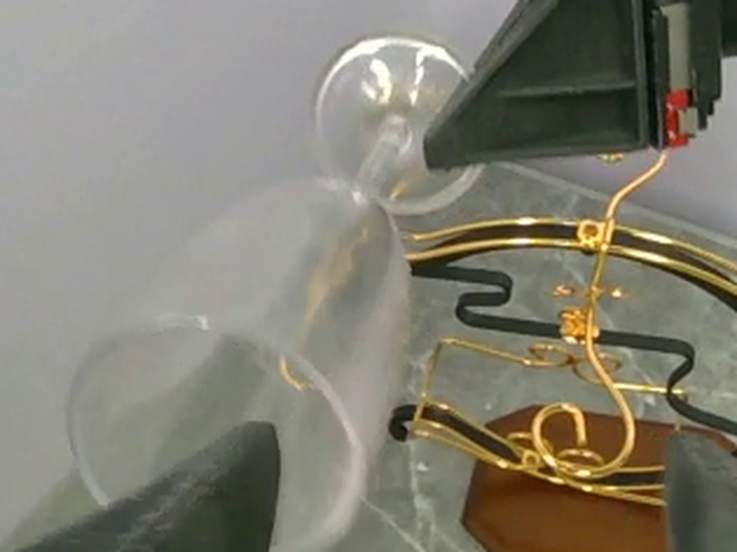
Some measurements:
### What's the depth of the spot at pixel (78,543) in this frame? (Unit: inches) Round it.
4

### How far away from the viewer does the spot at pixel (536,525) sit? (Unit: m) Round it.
0.66

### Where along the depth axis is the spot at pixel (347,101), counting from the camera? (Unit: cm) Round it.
34

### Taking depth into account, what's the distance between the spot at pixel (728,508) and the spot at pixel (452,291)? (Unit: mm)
738

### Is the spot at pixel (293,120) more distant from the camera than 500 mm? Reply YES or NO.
YES

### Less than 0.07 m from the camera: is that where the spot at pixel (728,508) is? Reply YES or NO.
NO

